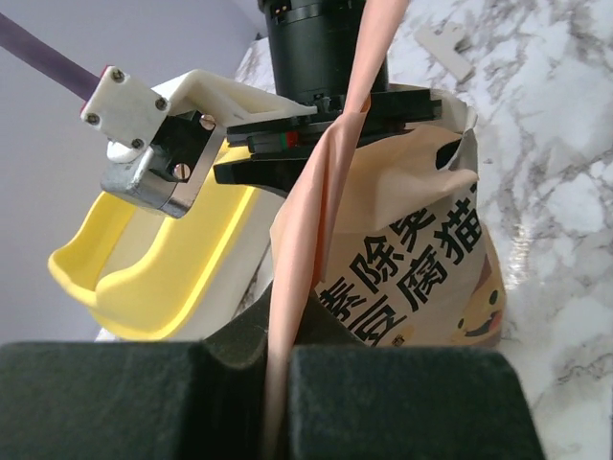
- Relative to the camera, is point column 564, row 371 nearer than point column 261, row 56? Reply YES or NO.
- YES
- Between point column 102, row 291 and point column 313, row 218, which is nearer the lens?
- Point column 313, row 218 is closer.
- delta depth point column 30, row 200 vs point column 594, row 17?
- 0.188 metres behind.
